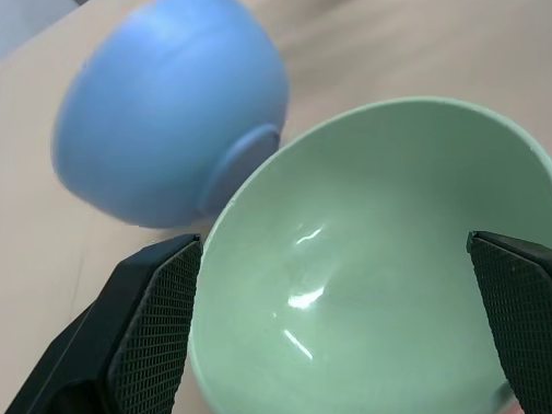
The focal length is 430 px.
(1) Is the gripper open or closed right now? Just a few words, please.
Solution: It is open.
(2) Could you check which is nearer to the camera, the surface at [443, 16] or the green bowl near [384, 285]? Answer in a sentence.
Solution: That's the green bowl near [384, 285].
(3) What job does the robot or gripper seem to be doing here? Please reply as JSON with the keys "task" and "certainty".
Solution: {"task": "handling bowls, perhaps picking up or stacking them", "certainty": "low, since a single photo doesn't show the goal"}
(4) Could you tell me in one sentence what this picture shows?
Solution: Two dark gripper fingers with textured pads reach in over a shiny light green bowl, with a blue bowl tipped on its side behind it on a pale beige surface.
